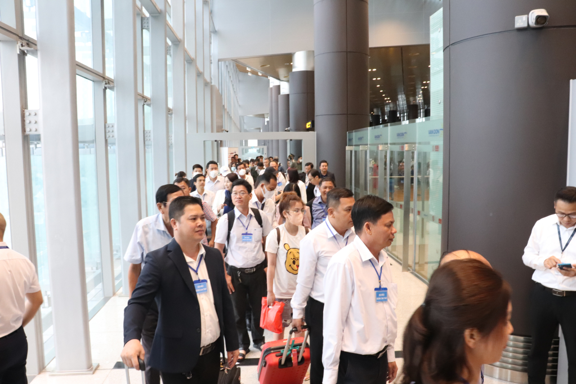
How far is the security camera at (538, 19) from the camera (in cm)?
402.0
